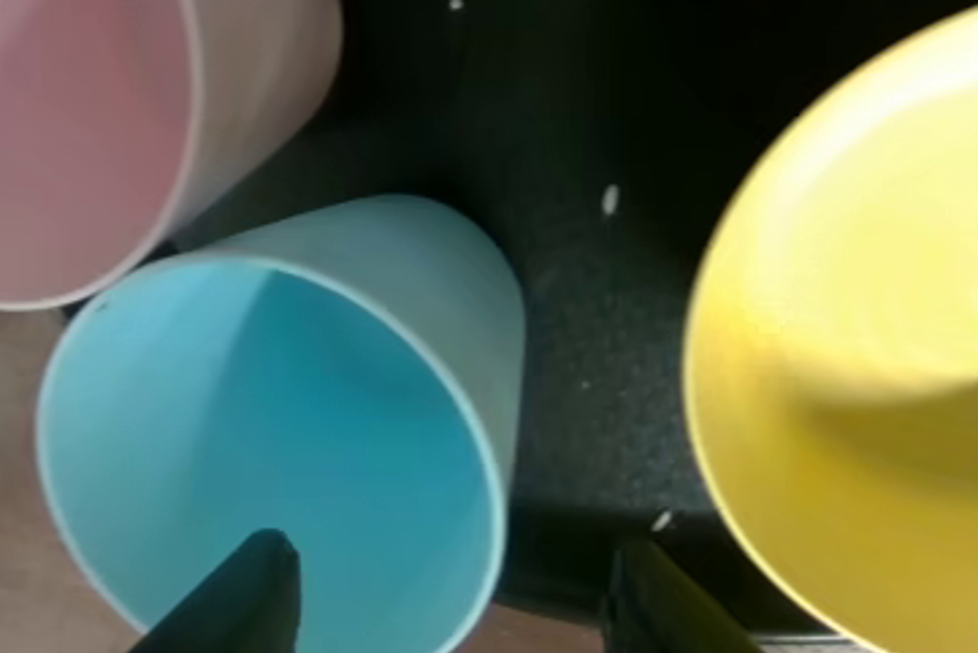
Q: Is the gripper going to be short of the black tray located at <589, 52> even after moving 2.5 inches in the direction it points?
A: yes
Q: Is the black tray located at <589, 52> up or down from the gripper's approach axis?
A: up
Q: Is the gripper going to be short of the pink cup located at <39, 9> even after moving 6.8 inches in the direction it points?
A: no
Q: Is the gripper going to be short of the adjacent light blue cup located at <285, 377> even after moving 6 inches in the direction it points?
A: no
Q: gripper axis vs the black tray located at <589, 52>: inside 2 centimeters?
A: no
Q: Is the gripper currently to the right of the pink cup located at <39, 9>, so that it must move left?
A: yes
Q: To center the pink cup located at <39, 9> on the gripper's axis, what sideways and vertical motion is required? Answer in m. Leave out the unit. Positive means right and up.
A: (-0.078, 0.045)
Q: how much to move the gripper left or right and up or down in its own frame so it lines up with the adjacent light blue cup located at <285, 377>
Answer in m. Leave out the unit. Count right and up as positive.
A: (-0.035, -0.033)
